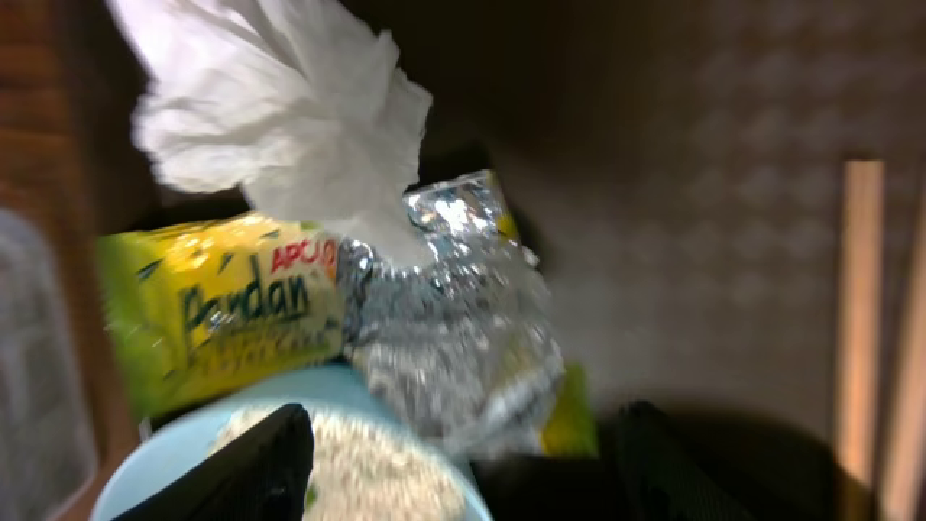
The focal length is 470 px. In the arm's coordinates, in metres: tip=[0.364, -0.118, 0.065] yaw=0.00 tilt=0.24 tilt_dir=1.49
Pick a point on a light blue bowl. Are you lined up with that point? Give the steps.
Light blue bowl: pixel (326, 388)
Going straight down, the gripper lands at: (460, 360)
Gap right in the picture: about -0.038 m
Gap up in the picture: about -0.011 m
Picture right, in the arm's axes = (cos(yaw), sin(yaw)) = (cos(0.00), sin(0.00)) = (1.000, 0.000)
Picture up, in the arm's axes = (-sin(yaw), cos(yaw)) = (0.000, 1.000)
Move = gap right * picture right + gap up * picture up = -0.038 * (1.000, 0.000) + (-0.011) * (0.000, 1.000) = (-0.038, -0.011) m
Goal = tip + move = (0.364, -0.118) + (-0.038, -0.011) = (0.326, -0.129) m
Length of the move = sqrt((-0.038)^2 + (-0.011)^2) = 0.040 m
Lined up (within 0.02 m)? 0.040 >= 0.02, so no
